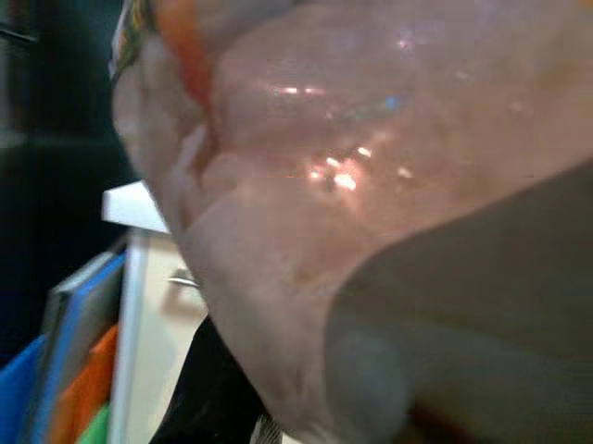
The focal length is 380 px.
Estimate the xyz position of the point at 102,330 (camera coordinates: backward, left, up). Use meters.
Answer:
(-0.441, 0.228, -0.134)

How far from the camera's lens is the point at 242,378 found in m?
0.062

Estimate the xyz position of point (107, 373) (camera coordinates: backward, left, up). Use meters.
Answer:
(-0.477, 0.240, -0.200)

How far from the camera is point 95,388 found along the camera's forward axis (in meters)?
0.457

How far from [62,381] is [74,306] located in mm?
86

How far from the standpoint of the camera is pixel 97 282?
0.405 meters

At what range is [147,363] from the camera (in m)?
0.486

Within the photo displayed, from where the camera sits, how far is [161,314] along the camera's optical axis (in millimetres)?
470

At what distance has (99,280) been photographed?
40.9 centimetres

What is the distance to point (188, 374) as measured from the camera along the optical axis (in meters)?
0.062

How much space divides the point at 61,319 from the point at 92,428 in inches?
8.45

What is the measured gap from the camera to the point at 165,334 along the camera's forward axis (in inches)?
18.78

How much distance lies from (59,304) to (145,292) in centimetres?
11.2

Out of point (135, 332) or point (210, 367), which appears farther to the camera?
point (135, 332)

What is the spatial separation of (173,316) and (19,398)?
16.5cm

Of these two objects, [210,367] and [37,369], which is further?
[37,369]

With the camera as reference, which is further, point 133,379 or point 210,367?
point 133,379

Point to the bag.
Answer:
(372, 166)
